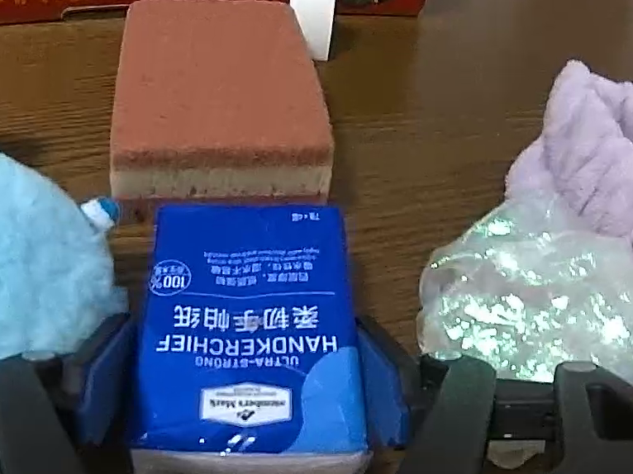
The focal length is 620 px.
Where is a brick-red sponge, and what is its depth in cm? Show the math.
Position in the image: (216, 87)
Edge pixels: (113, 101), (325, 101)
Apparent span = 325 − 113 = 212 px
True span ≈ 6.9 cm
Distance = focal length × true span / apparent span = 620 × 6.9 / 212 = 20.2 cm
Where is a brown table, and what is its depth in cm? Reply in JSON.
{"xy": [494, 21], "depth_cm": 32.8}
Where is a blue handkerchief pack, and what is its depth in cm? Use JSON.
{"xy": [250, 286], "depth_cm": 15.1}
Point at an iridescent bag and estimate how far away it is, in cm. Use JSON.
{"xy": [544, 301], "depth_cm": 12.3}
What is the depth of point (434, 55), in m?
0.29
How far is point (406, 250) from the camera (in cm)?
19.9
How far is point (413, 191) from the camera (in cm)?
22.0
